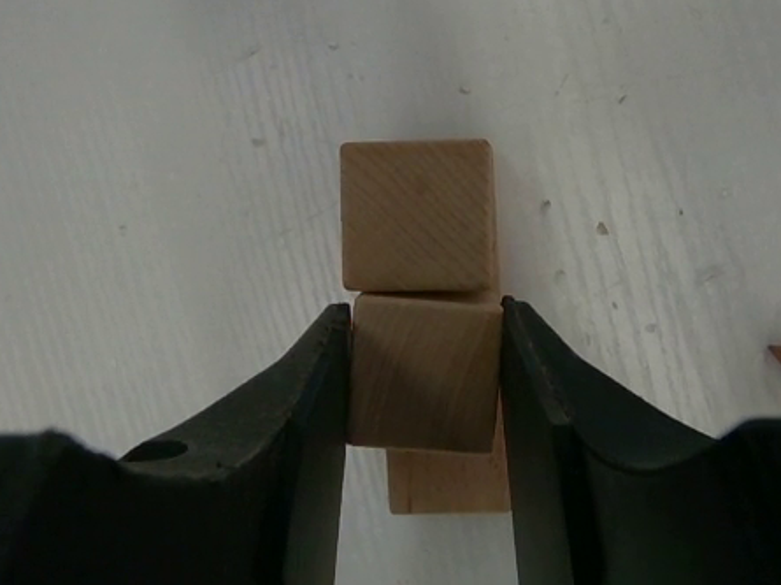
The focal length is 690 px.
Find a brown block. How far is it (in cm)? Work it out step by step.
Pixel: (416, 199)
Opposite edges: (343, 216), (494, 216)
Size in the image = 494 - 343 = 151 px
Physical size ≈ 3.2 cm
Depth = focal length · physical size / size in the image = 690 · 3.2 / 151 = 14.6 cm
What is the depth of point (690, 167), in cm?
17.4
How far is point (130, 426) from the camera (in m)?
0.186
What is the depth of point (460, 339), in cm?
14.0
